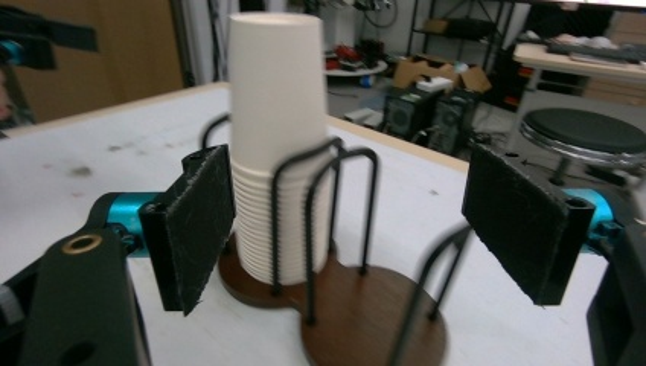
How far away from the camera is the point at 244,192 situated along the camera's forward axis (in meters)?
0.233

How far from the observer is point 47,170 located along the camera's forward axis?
16.34 inches

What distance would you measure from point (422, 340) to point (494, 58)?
3096 mm

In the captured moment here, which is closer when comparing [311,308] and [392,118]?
[311,308]

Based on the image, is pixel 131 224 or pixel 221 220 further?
pixel 221 220

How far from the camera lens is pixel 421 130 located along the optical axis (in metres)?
1.788

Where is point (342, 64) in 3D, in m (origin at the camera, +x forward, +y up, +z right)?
(3.228, 1.147, 0.187)

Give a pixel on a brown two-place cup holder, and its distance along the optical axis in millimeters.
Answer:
(366, 313), 246 millimeters

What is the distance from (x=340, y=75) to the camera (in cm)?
310.6

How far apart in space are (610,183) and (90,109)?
2716mm

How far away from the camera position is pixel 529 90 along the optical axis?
1.546 meters

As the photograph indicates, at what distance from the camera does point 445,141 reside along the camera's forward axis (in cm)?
177.6

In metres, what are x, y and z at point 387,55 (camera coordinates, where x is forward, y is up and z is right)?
(3.550, 1.361, 0.696)

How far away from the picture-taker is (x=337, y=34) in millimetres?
3412

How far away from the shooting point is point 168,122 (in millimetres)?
554

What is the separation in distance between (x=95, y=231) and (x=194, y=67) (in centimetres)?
227.2

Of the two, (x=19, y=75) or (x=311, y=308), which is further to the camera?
(x=19, y=75)

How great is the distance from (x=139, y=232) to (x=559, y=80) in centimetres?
268.9
